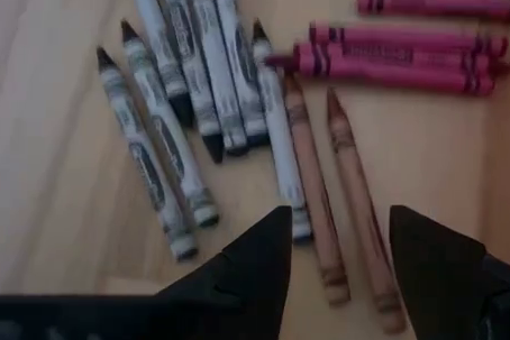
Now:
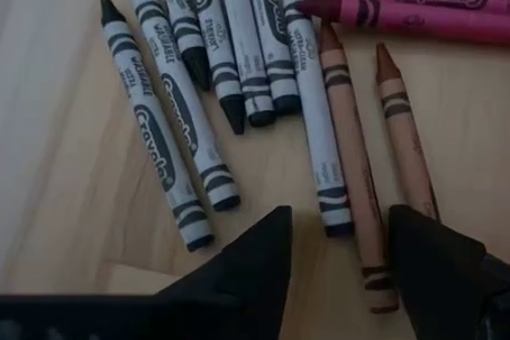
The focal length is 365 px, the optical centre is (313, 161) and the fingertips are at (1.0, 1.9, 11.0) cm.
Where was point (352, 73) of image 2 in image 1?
[309, 114]
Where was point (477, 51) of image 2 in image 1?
[407, 94]
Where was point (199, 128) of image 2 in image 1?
[185, 159]
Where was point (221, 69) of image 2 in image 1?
[203, 110]
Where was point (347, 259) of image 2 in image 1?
[310, 262]
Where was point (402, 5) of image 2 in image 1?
[348, 59]
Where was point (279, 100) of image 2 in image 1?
[251, 135]
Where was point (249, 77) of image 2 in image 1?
[226, 117]
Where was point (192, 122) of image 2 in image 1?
[179, 155]
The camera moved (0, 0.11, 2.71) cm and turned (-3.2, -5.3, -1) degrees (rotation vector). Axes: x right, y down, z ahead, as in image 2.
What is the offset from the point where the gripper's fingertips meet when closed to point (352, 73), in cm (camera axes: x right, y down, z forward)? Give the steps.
In image 1: (309, 114)
Lens distortion: small
With the camera's turn undone = (309, 114) rotated by (3.2, 5.3, 1) degrees = (344, 93)
Parallax in y = 93 − 73 = 20 px
Pixels from centre = 93 − 161 = -68 px
Depth = (focal length × move down − pixels from centre × move ahead) / parallax = (365 × 0.11 − (-68) × 2.71) / 20 = (40.15 − (-184.28)) / 20 = 224.43 / 20 = 11.2 cm
Right of the camera = (x − centre x) × depth / focal length = (352 − 313) × 11.2 / 365 = 1.2 cm
Down from the camera = (y − centre y) × depth / focal length = (73 − 161) × 11.2 / 365 = -2.7 cm
Offset = (right, down, depth) − fingertips = (1.2, -2.7, 11.2) − (1.0, 1.9, 11.0) = (0.2, -4.6, 0.2) cm
Between the fingers? no
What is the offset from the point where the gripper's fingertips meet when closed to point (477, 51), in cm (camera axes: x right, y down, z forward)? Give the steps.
In image 1: (407, 94)
Lens distortion: small
With the camera's turn undone = (407, 94) rotated by (3.2, 5.3, 1) degrees = (447, 72)
Parallax in x = 447 − 477 = -30 px
Pixels from centre = 447 − 313 = 134 px
Depth = (focal length × move right − pixels from centre × move ahead) / parallax = (365 × 0 − 134 × 2.71) / (-30) = (0 − 363.14) / (-30) = -363.14 / (-30) = 12.1 cm
Right of the camera = (x − centre x) × depth / focal length = (477 − 313) × 12.1 / 365 = 5.4 cm
Down from the camera = (y − centre y) × depth / focal length = (51 − 161) × 12.1 / 365 = -3.6 cm
Offset = (right, down, depth) − fingertips = (5.4, -3.6, 12.1) − (1.0, 1.9, 11.0) = (4.4, -5.5, 1.1) cm
Between the fingers? no
